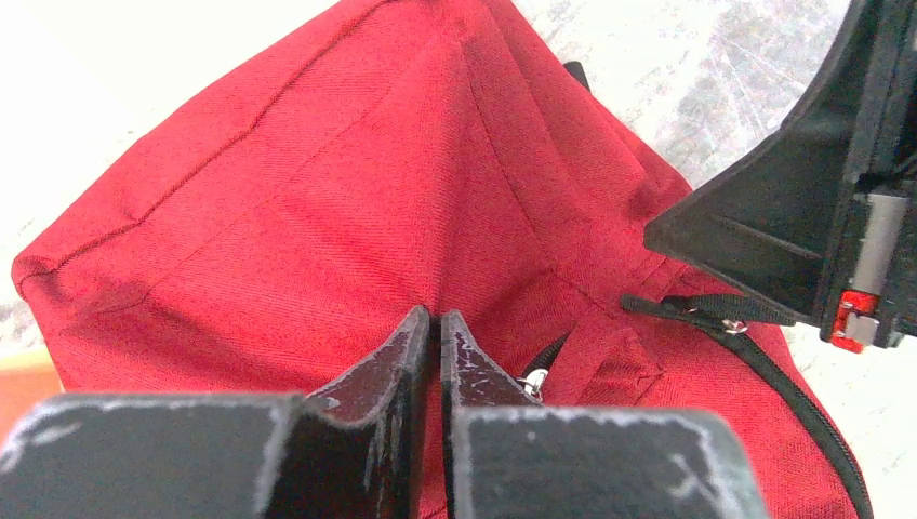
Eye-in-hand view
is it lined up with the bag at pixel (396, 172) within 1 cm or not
No.
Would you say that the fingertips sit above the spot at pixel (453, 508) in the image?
Yes.
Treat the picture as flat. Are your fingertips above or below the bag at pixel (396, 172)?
Below.
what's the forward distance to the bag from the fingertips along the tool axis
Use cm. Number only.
7.3
